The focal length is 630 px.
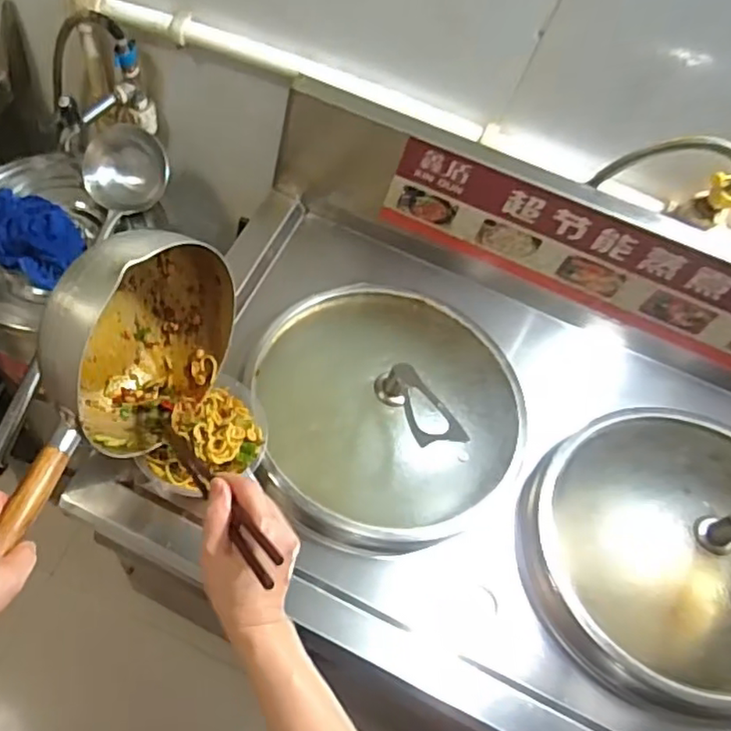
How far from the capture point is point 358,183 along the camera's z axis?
85.7 cm

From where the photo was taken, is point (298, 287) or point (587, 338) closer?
point (298, 287)

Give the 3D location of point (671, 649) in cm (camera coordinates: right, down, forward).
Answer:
(29.7, 29.0, 67.6)

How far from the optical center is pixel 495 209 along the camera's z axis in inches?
31.94

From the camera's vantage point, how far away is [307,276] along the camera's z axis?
0.92 meters

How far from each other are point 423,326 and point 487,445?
0.560 feet

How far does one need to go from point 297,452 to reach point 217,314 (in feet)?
0.59

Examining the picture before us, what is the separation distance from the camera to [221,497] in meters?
0.45

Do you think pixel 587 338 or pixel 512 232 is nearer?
pixel 512 232

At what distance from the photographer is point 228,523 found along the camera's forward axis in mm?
444

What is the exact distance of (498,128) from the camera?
808 mm

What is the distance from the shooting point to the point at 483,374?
2.557 ft

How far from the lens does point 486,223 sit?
0.83m

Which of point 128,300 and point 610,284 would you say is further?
point 610,284

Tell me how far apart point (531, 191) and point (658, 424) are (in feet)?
0.98

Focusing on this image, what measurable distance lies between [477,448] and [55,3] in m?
0.80

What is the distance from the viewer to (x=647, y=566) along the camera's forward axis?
703mm

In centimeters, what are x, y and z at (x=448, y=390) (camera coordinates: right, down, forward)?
(8.5, 3.3, 74.6)

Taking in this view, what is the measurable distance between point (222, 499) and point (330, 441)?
0.25 m

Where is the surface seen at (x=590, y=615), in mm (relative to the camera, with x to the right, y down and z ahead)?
(221, 260, 675)

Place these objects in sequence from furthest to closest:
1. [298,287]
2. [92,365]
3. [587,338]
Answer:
[587,338] > [298,287] > [92,365]

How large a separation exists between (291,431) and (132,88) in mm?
535

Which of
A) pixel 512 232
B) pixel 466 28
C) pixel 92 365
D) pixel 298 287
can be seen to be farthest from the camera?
pixel 298 287
